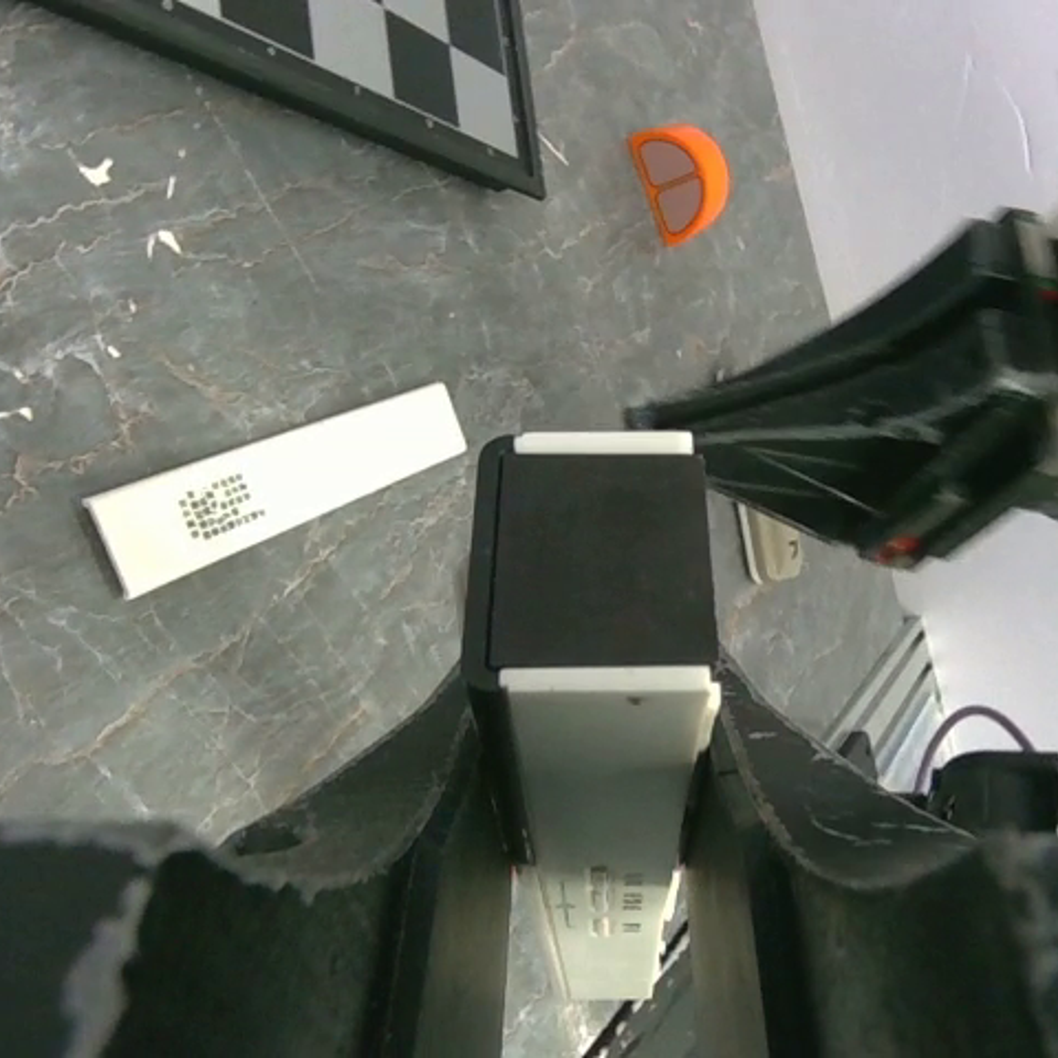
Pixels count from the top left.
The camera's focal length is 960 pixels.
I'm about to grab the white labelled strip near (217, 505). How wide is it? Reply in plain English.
Best guess: 2.7 centimetres.
